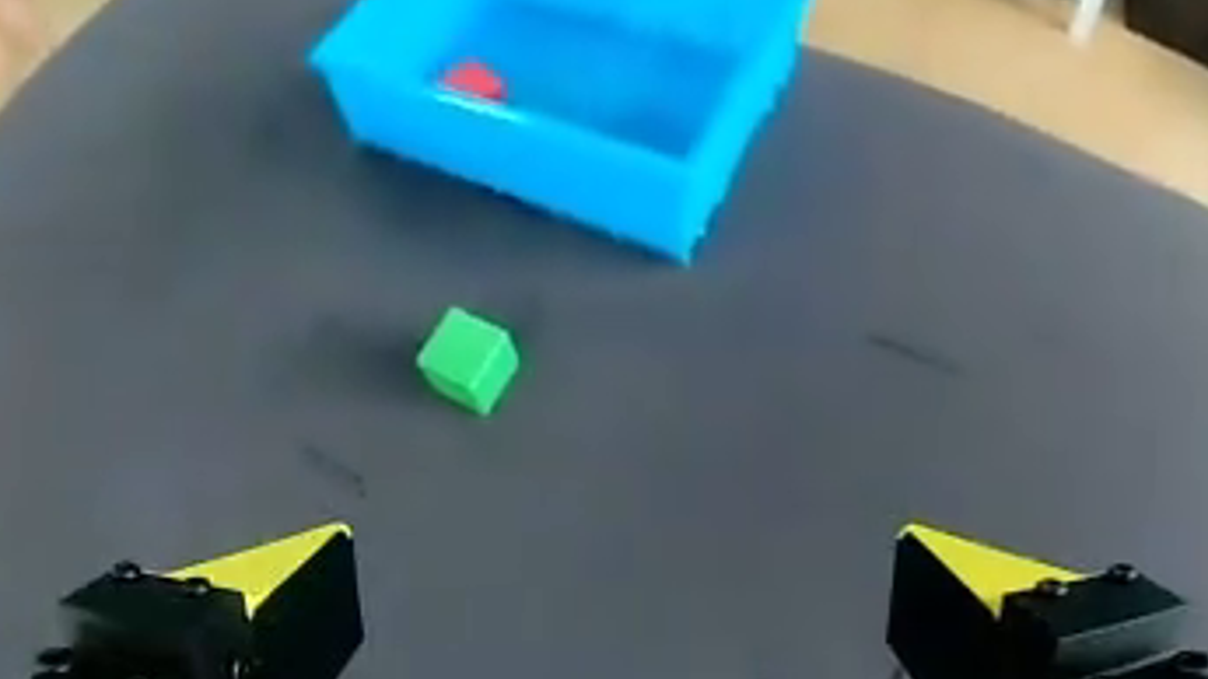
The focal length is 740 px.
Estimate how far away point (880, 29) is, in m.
1.520
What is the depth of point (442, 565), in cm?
28.4
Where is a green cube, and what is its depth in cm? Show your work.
Location: (467, 358)
Edge pixels: (427, 340), (508, 381)
Apparent span = sqrt((508 - 427)^2 + (381 - 340)^2) = 91 px
Physical span: about 3.9 cm
Distance from the camera = focal length * physical span / apparent span = 740 * 3.9 / 91 = 31.7 cm
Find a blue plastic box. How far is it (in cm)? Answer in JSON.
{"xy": [639, 47], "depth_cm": 44.2}
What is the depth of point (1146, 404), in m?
0.306
